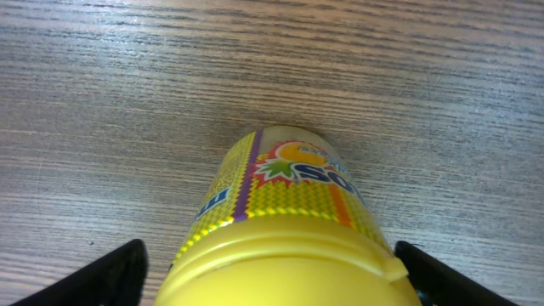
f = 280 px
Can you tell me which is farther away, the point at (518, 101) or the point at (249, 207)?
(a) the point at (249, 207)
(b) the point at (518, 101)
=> b
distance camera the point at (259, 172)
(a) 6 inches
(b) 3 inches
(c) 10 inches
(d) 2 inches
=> b
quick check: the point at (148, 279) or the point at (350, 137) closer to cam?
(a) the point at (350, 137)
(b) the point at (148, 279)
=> a
